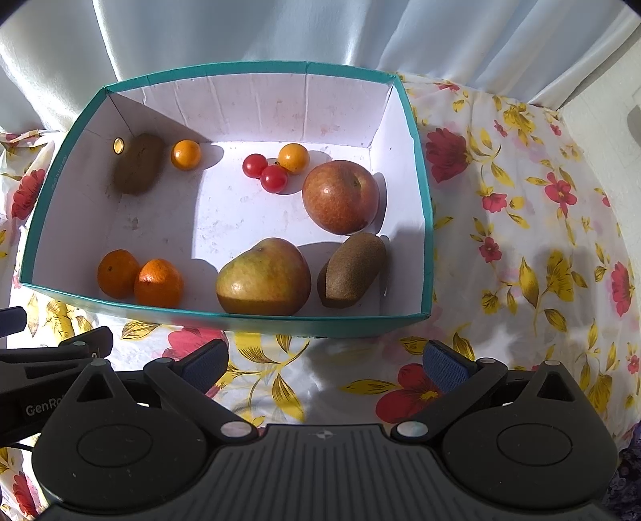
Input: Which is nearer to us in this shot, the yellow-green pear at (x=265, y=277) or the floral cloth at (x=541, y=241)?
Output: The yellow-green pear.
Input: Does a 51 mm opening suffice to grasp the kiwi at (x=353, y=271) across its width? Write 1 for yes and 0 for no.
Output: 1
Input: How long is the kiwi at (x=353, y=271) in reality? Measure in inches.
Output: Approximately 2.7 in.
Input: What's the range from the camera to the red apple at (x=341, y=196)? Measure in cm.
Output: Approximately 23.3 cm.
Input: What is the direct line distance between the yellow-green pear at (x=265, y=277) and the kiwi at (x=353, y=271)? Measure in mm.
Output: Approximately 67 mm.
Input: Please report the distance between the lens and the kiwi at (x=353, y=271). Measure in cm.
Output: Approximately 22.1 cm.
